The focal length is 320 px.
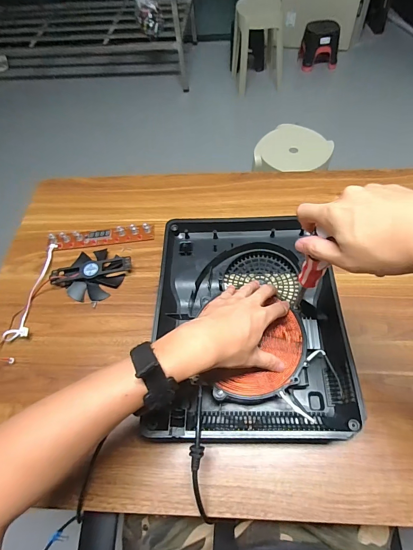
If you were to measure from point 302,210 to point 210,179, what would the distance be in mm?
408

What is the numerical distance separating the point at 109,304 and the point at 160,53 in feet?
7.42

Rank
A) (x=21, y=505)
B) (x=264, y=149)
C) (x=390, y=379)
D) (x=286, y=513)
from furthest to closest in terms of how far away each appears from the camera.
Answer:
1. (x=264, y=149)
2. (x=390, y=379)
3. (x=286, y=513)
4. (x=21, y=505)

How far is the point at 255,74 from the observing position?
2037mm

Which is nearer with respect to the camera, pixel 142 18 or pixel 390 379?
pixel 390 379

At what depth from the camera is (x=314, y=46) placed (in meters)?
2.21

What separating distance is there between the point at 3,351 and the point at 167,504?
0.34 m

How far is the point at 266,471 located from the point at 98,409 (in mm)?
242

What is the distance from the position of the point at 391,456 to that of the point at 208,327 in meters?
0.29

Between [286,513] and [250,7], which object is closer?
[286,513]

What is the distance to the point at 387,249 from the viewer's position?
24.5 cm

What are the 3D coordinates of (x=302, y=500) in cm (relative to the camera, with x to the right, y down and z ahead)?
(11.8, 27.7, 39.4)

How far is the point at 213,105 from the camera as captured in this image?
87.92 inches

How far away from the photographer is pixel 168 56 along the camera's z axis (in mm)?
2173

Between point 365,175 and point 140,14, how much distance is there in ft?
7.00

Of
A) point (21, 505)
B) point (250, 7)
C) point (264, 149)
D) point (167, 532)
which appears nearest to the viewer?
point (21, 505)

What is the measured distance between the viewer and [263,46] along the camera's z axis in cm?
221.5

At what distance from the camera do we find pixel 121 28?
6.811 ft

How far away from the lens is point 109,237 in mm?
621

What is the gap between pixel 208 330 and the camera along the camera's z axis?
35.2 centimetres

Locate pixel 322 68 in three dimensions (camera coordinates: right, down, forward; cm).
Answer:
(86.3, -154.0, 231.5)

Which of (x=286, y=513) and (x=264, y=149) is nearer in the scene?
(x=286, y=513)

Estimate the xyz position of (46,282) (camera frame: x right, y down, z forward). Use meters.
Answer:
(-0.284, 0.013, 0.579)
